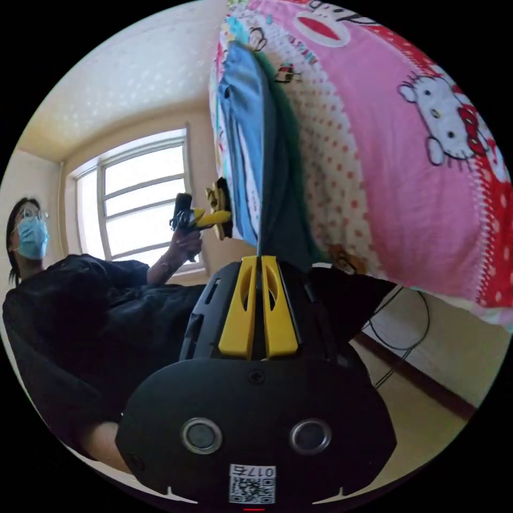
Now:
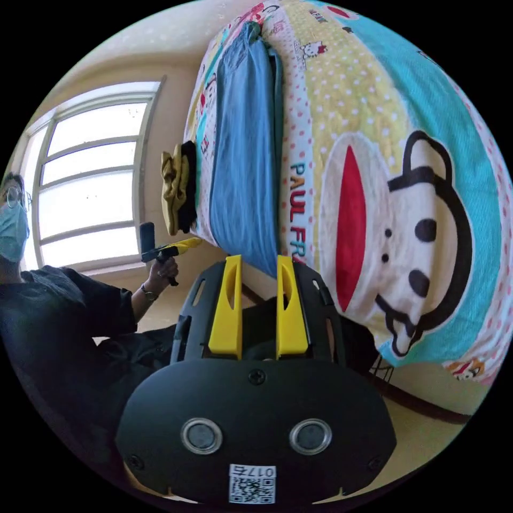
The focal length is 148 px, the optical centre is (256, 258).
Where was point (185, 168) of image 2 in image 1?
[222, 197]
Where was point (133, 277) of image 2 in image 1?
[192, 282]
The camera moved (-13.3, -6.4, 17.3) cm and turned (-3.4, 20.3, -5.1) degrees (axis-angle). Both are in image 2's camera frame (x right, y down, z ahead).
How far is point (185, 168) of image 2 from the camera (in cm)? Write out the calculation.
Same point in image 1: (222, 197)
Lens distortion: too large to triangulate
Depth ≈ 42.5 cm
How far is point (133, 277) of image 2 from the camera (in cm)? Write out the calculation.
Same point in image 1: (192, 282)
Lens distortion: too large to triangulate
Depth ≈ 95.5 cm
